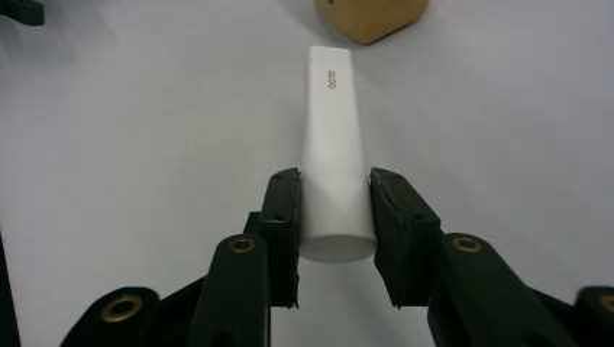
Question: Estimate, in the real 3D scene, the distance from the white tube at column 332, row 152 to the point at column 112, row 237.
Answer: Approximately 15.3 centimeters.

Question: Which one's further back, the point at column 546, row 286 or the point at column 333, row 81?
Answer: The point at column 546, row 286.

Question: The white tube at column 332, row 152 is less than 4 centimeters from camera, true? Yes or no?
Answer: No.

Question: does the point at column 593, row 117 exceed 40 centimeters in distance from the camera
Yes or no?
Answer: No.

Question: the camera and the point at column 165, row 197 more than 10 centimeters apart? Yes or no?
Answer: Yes.

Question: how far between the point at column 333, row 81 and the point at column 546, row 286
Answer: Approximately 12.7 centimeters.

